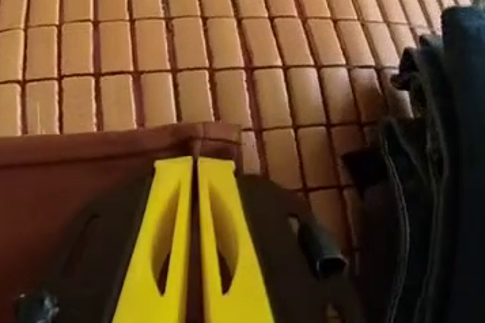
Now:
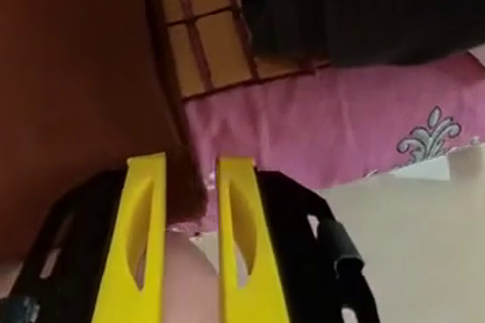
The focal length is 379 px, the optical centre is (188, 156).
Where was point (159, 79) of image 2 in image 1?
out of view
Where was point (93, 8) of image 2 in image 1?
out of view
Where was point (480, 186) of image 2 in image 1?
out of view
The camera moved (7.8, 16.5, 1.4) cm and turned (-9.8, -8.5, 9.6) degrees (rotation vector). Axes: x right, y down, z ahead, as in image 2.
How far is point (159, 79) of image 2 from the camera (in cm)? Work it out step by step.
Same point in image 1: out of view, so can't triangulate
Depth by eye ≈ 14.9 cm
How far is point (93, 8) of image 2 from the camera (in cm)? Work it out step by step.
Same point in image 1: out of view, so can't triangulate
Depth by eye ≈ 15.1 cm
